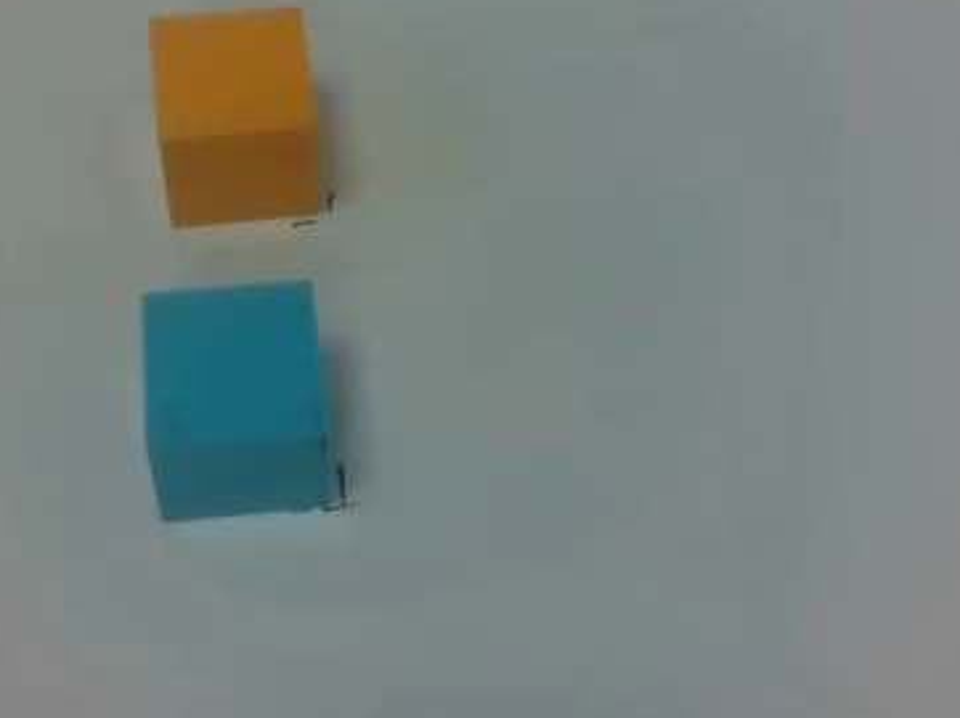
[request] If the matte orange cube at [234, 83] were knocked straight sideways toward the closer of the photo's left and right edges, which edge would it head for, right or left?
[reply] left
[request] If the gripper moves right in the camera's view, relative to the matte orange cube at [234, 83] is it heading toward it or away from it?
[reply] away from it
